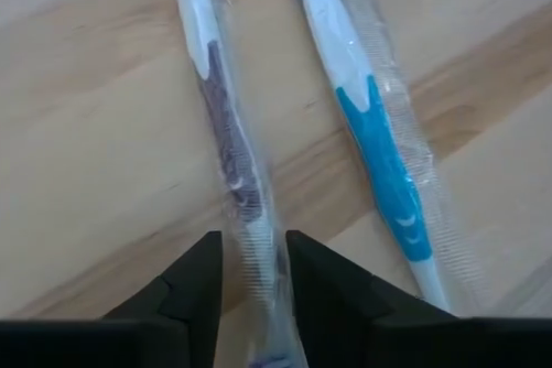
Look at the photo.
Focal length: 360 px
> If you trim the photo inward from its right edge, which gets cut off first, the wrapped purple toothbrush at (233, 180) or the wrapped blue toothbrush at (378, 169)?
the wrapped blue toothbrush
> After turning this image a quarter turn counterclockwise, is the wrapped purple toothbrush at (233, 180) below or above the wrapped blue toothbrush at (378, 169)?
below
